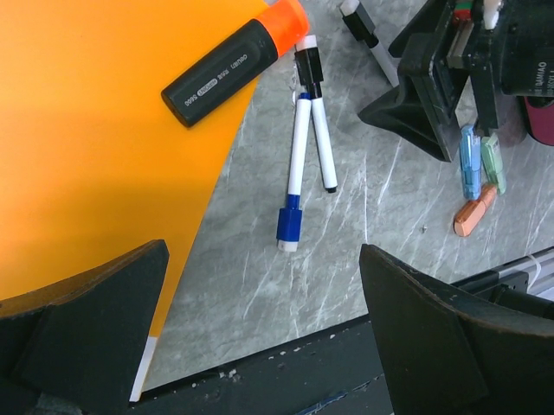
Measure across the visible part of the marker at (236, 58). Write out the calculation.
True size: about 2.5 cm
Edges: (223, 42), (252, 78)
Size in the image = sqrt((252 - 223)^2 + (78 - 42)^2) = 46 px
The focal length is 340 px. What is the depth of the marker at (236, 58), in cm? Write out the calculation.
Distance from the camera = focal length * true size / size in the image = 340 * 2.5 / 46 = 18.5 cm
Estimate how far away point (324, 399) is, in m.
0.294
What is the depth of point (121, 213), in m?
0.182
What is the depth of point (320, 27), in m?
0.244
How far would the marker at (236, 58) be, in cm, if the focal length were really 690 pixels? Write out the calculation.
Distance from the camera = focal length * true size / size in the image = 690 * 2.5 / 46 = 37.5 cm
